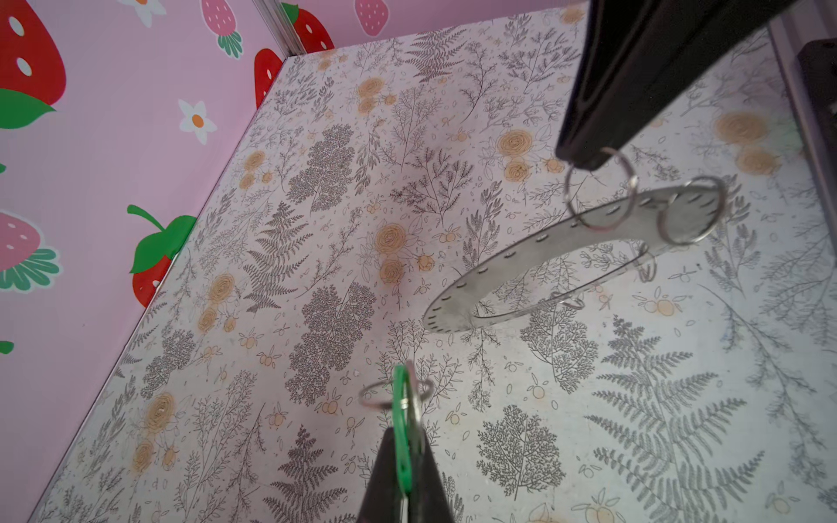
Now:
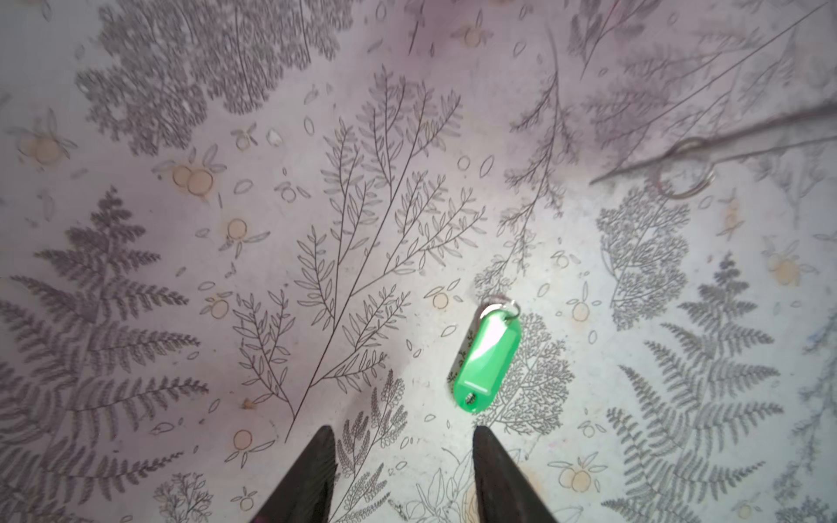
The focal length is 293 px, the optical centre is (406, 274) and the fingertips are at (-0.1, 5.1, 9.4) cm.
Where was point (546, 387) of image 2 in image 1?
[541, 450]
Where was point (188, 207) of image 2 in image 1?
[330, 421]
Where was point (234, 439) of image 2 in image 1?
out of view
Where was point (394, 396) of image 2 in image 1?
[450, 489]
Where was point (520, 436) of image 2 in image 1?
[541, 492]
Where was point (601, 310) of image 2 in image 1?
[551, 386]
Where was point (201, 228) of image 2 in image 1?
[336, 428]
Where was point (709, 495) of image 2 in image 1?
[731, 498]
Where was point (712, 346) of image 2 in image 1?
[645, 376]
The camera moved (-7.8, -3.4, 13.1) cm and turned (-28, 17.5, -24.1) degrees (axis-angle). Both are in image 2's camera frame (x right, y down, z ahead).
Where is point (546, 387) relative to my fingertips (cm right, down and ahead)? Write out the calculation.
Match in image 1: (541, 450)
Lens distortion: small
With the camera's turn undone = (541, 450) rotated by (28, -17.5, 24.1) degrees = (393, 301)
Disparity in x = 393 − 546 = -153 px
Pixels from centre = 393 − 406 = -13 px
Depth = (focal length × move right − pixels from centre × move ahead) / disparity = (293 × (-7.8) − (-13) × 13.1) / (-153) = (-2285.4 − (-170.3)) / (-153) = -2115.1 / (-153) = 13.8 cm
Right of the camera ≈ 6.7 cm
Down from the camera ≈ 5.0 cm
Offset = (right, down, depth) − fingertips = (6.7, 5.0, 13.8) − (-0.1, 5.1, 9.4) = (6.8, -0.1, 4.4) cm
Between the fingers? no
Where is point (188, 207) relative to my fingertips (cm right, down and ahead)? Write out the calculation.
Match in image 1: (330, 421)
Lens distortion: small, but non-square pixels can throw off triangulation
Depth by eye ≈ 12.8 cm
Right of the camera = (x − centre x) × depth / focal length = (188 − 406) × 12.8 / 293 = -9.5 cm
Down from the camera = (y − centre y) × depth / focal length = (207 − 274) × 12.8 / 293 = -2.9 cm
Offset = (right, down, depth) − fingertips = (-9.5, -2.9, 12.8) − (-0.1, 5.1, 9.4) = (-9.4, -8.0, 3.4) cm
Between the fingers? no
